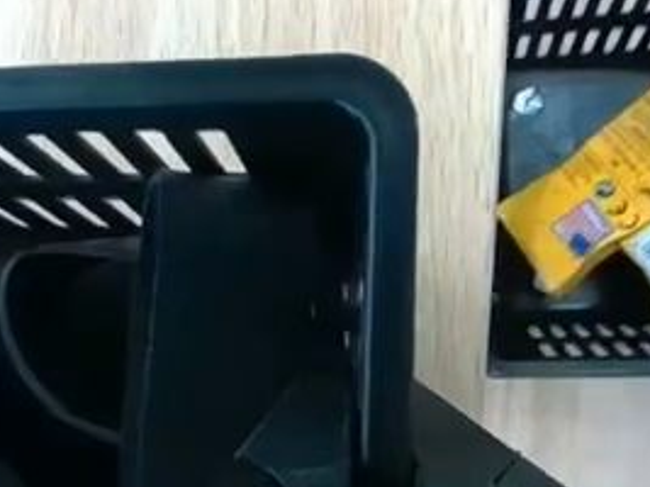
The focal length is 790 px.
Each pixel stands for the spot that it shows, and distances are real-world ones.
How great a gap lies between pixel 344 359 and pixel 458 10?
0.060 meters

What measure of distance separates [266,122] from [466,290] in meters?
0.048

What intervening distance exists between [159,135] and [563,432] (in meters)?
0.202

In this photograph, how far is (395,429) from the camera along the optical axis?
0.266 feet

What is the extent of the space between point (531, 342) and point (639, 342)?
0.029 meters

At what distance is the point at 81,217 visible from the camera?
0.141 metres

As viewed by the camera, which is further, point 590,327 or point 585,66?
point 585,66

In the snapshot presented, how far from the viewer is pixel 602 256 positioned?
9.16 inches

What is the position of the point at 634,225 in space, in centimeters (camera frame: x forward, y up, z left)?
(22.8, 0.5, -8.7)

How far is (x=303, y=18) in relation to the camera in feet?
0.427

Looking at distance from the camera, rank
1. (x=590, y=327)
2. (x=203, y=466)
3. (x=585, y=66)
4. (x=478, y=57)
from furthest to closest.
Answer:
(x=585, y=66)
(x=590, y=327)
(x=478, y=57)
(x=203, y=466)

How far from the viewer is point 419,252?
12.6 centimetres

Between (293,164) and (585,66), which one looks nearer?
(293,164)

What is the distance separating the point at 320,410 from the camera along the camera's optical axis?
0.087 m

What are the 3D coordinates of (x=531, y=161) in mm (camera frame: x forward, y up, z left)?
(267, 27, -68)

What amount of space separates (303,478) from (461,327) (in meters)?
0.059

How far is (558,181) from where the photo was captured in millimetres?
242

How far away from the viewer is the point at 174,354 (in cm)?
10.6

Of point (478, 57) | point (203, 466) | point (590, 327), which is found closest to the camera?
point (203, 466)

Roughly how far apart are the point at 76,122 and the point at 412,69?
0.056m

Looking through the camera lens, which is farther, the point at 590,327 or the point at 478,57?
the point at 590,327

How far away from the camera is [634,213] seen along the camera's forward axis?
0.752ft

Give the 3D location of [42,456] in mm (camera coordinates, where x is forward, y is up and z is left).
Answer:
(131, -36, 48)
